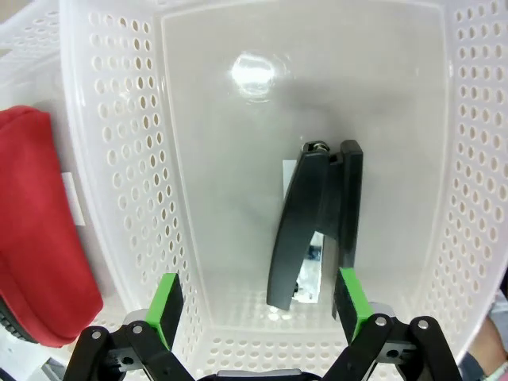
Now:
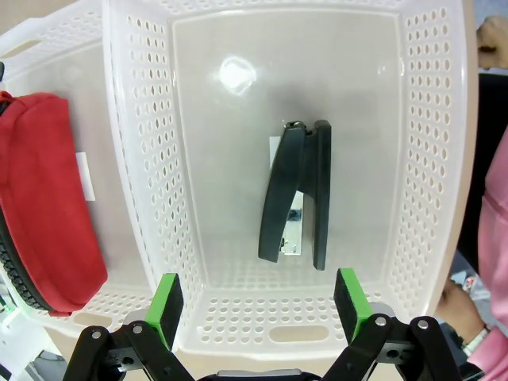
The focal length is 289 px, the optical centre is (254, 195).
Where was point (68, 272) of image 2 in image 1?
[55, 305]
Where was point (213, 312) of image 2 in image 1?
[215, 354]
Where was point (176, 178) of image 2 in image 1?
[168, 209]
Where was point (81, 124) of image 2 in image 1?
[65, 139]
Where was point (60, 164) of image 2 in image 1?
[42, 187]
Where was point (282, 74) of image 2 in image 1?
[299, 79]
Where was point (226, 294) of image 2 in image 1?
[231, 333]
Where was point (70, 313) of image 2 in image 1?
[60, 347]
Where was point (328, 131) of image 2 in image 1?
[358, 158]
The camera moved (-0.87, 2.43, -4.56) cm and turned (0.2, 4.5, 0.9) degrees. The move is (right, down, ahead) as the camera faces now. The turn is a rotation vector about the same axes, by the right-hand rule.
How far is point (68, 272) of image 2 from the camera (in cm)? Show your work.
Same point in image 1: (55, 305)
Lens distortion: too large to triangulate
Depth ≈ 22.1 cm
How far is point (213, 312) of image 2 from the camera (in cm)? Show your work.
Same point in image 1: (215, 354)
Lens distortion: too large to triangulate
Depth ≈ 26.3 cm
